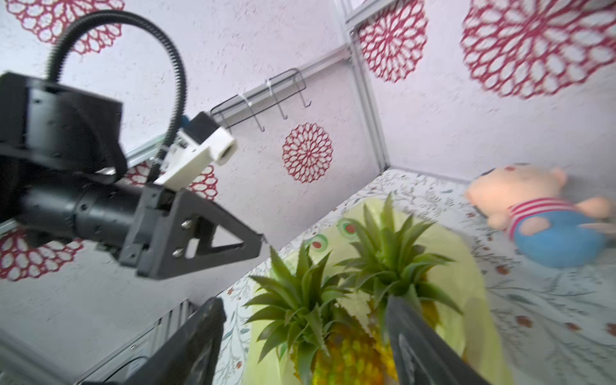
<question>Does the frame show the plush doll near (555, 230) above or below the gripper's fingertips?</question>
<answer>above</answer>
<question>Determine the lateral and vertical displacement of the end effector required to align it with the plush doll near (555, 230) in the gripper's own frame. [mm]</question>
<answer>319 right, then 81 down</answer>
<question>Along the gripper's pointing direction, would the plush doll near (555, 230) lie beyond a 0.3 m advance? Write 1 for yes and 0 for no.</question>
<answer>0</answer>
